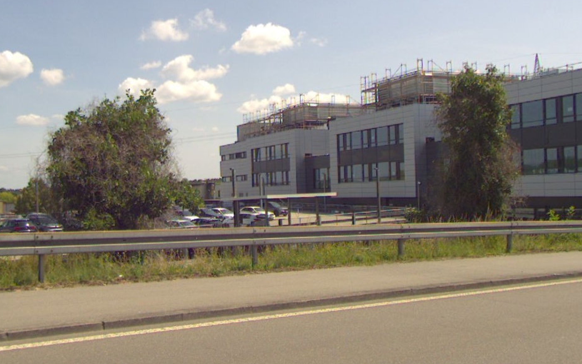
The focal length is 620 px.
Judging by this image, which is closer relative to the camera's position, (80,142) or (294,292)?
(294,292)

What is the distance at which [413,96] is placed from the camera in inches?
3237

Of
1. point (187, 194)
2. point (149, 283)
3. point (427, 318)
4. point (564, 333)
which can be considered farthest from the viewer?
point (187, 194)

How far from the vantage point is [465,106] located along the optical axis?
20377 mm

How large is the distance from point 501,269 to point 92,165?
26.1 feet

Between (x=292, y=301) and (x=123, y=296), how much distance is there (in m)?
2.19

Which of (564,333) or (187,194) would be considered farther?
(187,194)

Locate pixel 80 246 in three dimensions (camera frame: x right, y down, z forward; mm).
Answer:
(-3183, 942, 8955)

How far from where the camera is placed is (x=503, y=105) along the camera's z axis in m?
20.5

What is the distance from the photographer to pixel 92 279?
8838 mm

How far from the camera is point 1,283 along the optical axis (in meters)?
8.06

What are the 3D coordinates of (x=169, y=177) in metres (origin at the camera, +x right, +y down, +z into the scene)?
(-2.59, -0.08, 12.77)

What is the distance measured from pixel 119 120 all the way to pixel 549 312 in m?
9.01

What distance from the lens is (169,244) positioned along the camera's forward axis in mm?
10081

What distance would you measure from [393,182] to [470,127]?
59124 mm

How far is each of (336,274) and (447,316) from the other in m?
2.94

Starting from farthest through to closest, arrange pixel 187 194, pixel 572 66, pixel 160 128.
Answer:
1. pixel 572 66
2. pixel 160 128
3. pixel 187 194

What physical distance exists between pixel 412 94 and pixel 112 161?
2893 inches

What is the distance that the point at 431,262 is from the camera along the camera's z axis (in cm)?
1226

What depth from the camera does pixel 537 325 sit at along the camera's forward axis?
7.27m

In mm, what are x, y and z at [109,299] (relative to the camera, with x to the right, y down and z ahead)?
(-2210, 1380, 7236)

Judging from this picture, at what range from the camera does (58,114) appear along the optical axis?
41.8ft

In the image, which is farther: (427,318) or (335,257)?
(335,257)
